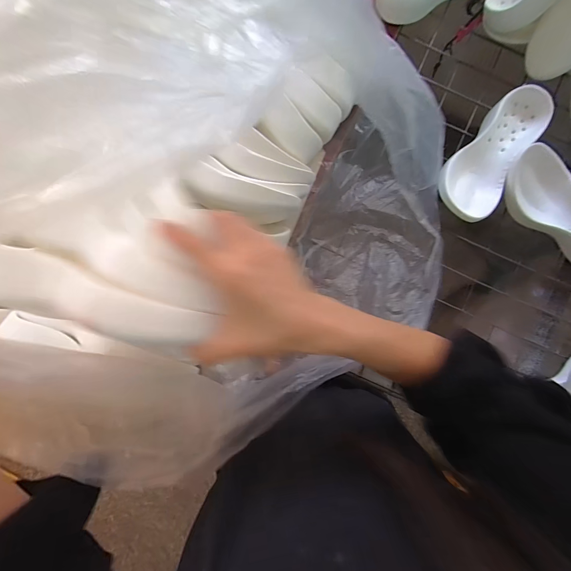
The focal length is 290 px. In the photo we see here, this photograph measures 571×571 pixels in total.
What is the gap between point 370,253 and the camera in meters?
0.55

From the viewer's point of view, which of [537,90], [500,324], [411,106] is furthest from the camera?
[500,324]

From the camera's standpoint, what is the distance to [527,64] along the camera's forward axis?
576 millimetres

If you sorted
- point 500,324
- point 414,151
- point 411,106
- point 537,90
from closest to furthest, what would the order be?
point 411,106, point 414,151, point 537,90, point 500,324

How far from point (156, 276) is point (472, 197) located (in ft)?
1.86

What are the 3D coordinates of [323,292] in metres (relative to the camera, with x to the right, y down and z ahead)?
(0.069, 0.012, 0.530)

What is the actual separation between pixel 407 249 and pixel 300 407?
0.36 meters

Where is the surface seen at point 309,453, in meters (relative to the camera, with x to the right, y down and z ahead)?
(0.024, 0.168, 0.290)

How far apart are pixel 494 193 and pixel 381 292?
0.921 ft

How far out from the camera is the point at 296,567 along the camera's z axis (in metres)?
0.19

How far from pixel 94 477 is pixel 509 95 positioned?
829mm

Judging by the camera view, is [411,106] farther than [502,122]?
No

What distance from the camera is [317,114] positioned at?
44.6 cm

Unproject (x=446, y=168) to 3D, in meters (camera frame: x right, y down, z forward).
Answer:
(0.300, -0.218, 0.542)

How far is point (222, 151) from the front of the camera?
41.2cm

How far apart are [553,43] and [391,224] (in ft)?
1.45

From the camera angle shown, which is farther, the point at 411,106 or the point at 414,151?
the point at 414,151

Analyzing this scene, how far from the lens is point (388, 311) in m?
0.51

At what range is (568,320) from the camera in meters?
0.56

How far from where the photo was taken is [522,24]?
541 millimetres

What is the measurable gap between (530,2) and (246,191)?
0.62 m

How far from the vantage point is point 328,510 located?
8.54 inches

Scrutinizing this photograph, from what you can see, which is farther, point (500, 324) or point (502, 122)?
point (500, 324)
